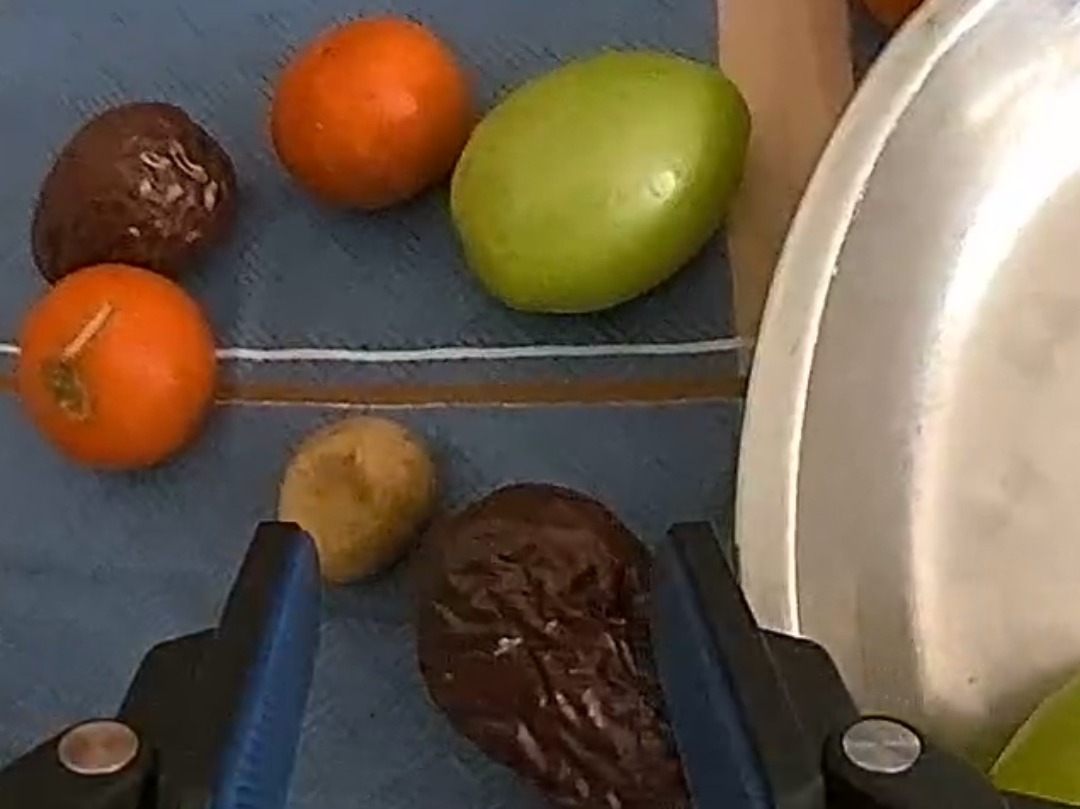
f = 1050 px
(1) If you measured straight from the orange near x=371, y=102 to the big wrinkled brown fruit near x=531, y=631 with a ruler, what would you get? Answer in centimetres. No need to be exact. Say it as you would aloud.
Solution: Nine centimetres
(2) The big wrinkled brown fruit near x=531, y=631 and the orange near x=371, y=102: which of them is farther from the lens?
Solution: The orange
(3) Work out how far the green fruit near x=597, y=179 is from the camera's viewpoint. Answer in centimetres. No need to be exact. Say it as you would aloud.
Solution: Fifteen centimetres
(4) Wider than 2 centimetres? I mean the orange near x=371, y=102. True or false?
Solution: True
(5) will need to grip the green fruit near x=597, y=179, how wide is it
Answer in centimetres. No need to be exact. Say it as you would aloud.
Solution: Five centimetres
